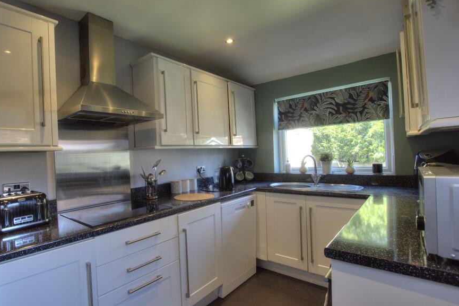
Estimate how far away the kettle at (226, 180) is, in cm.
242.5
